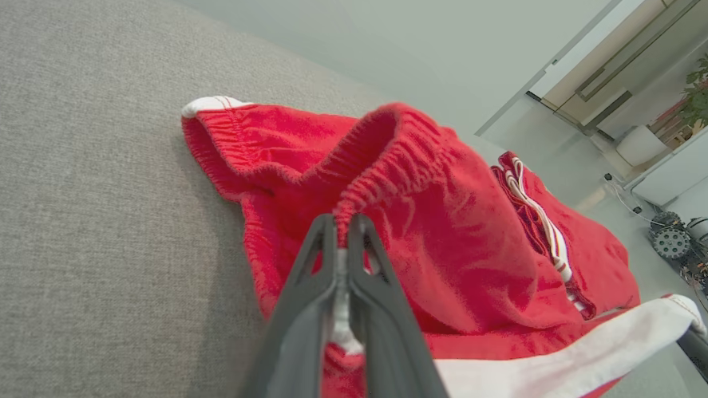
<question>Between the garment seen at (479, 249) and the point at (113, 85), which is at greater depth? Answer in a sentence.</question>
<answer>Looking at the garment seen at (479, 249) and the point at (113, 85), the one further back is the point at (113, 85).</answer>
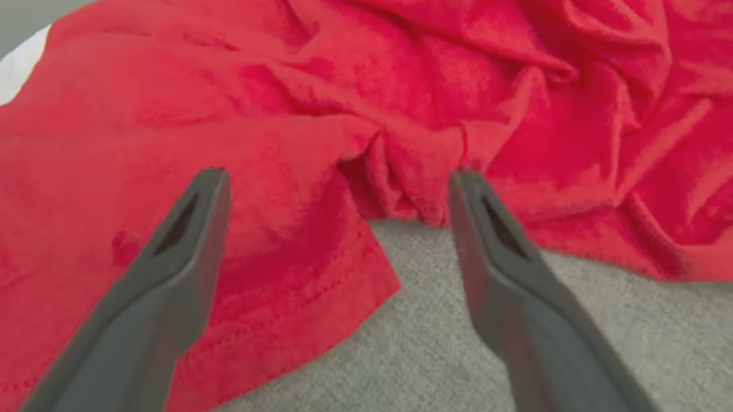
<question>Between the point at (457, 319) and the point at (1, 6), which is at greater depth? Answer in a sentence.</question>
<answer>Looking at the point at (457, 319) and the point at (1, 6), the one further back is the point at (1, 6).</answer>
